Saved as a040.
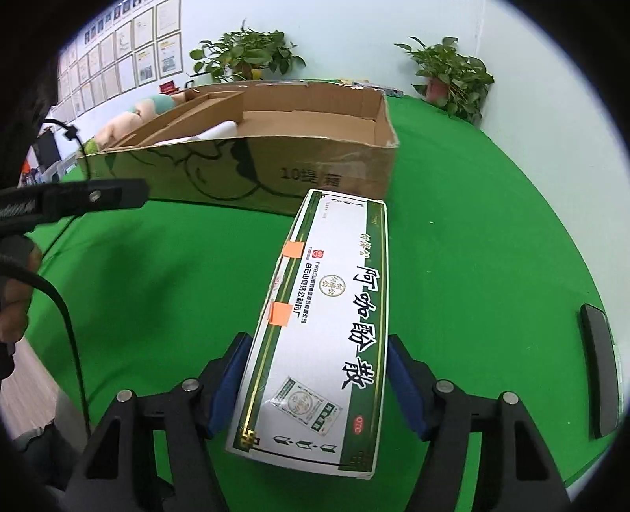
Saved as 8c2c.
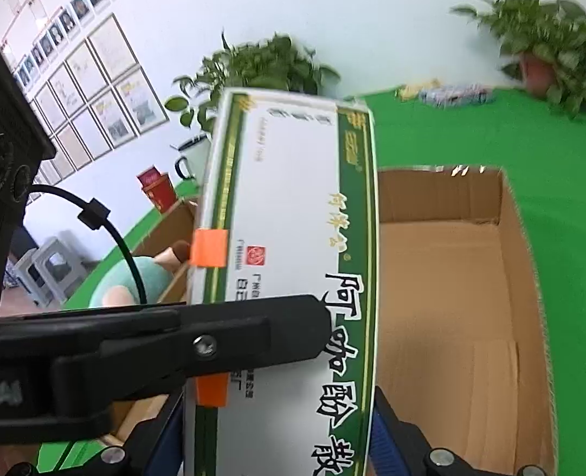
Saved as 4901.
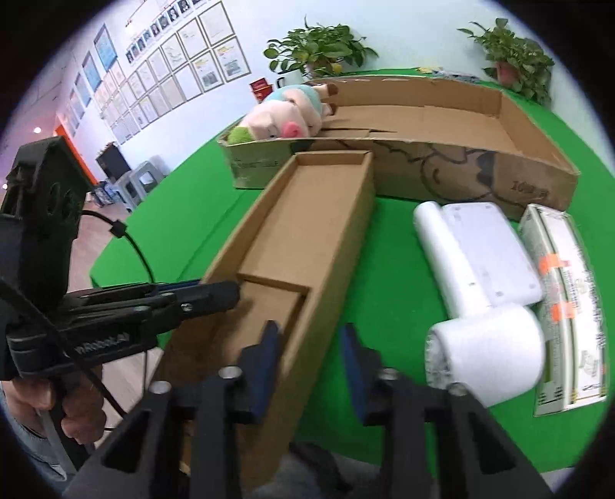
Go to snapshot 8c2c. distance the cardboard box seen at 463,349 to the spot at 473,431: 7.2 cm
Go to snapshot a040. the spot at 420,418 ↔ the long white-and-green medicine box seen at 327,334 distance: 5.5 cm
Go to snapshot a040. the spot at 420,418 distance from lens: 6.5 cm
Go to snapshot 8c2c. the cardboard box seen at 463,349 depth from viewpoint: 23.5 cm
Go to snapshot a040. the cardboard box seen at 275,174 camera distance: 17.8 cm
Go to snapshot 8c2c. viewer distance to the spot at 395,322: 28.3 cm
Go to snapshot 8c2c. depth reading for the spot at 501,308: 25.1 cm
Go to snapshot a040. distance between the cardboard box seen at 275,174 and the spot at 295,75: 123.6 cm
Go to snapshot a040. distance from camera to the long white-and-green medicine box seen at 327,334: 10.6 cm
